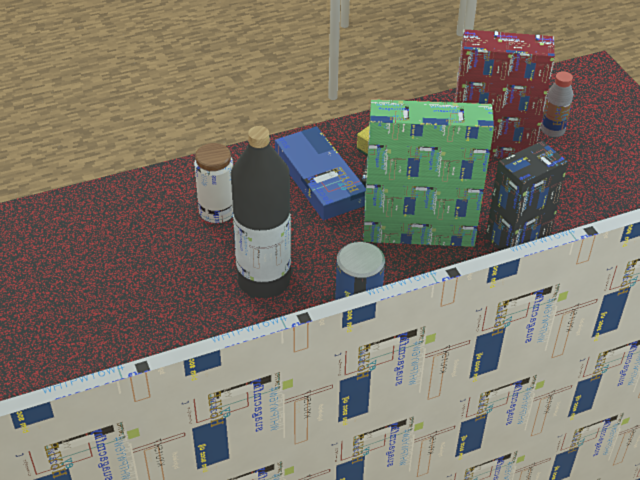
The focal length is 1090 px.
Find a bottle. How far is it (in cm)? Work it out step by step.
Location: (558, 105)
Edges: (551, 136), (565, 72)
Apparent size = √((565 − 551)² + (136 − 72)²) = 66 px
Actual size ≈ 12.8 cm
Distance = focal length × actual size / apparent size = 1090 × 12.8 / 66 = 211.4 cm
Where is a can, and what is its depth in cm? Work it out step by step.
Location: (358, 269)
Edges: (336, 271), (383, 272)
Apparent size = √((383 − 336)² + (272 − 271)²) = 47 px
Actual size ≈ 7.2 cm
Distance = focal length × actual size / apparent size = 1090 × 7.2 / 47 = 167.0 cm
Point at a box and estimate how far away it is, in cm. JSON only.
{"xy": [525, 196], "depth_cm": 173.2}
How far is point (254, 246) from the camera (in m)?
1.675
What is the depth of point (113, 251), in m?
1.829
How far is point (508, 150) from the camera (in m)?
1.992
